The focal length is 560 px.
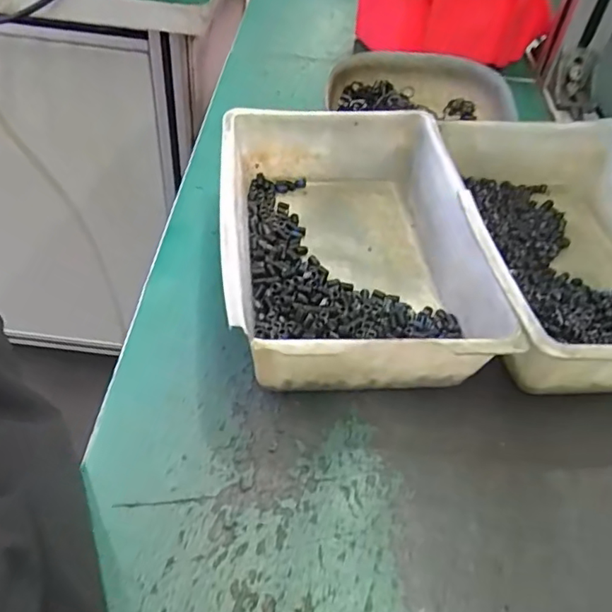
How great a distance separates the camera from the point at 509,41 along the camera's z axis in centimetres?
56.1

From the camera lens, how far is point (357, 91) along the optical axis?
19.54 inches

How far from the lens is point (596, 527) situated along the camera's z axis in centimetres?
25.4

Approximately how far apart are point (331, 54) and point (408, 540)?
0.464 m

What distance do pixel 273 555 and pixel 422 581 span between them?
6.3 cm

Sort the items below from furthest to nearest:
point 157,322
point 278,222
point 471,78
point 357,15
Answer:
point 357,15, point 471,78, point 278,222, point 157,322

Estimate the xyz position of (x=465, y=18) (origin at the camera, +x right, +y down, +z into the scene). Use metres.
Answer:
(0.144, -0.260, 0.509)

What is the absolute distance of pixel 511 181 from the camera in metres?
0.410

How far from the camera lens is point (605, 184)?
38.8 cm

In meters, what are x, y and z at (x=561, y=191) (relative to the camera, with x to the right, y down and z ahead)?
(0.186, -0.084, 0.410)

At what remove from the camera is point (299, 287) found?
32.0 cm

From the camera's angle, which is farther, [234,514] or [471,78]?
[471,78]

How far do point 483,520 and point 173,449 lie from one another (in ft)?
0.481

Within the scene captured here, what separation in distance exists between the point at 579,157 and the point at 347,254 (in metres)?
0.181

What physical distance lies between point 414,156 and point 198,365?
20.9 centimetres

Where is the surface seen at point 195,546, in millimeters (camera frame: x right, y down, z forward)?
(-47, 102, 238)

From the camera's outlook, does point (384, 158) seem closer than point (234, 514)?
No

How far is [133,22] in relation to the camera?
592mm

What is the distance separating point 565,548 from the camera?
24.7 centimetres

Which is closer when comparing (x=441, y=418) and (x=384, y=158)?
(x=441, y=418)

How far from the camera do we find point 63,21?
0.606 metres

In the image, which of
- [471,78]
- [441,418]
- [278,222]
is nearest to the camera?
[441,418]

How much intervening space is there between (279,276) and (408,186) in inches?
5.08
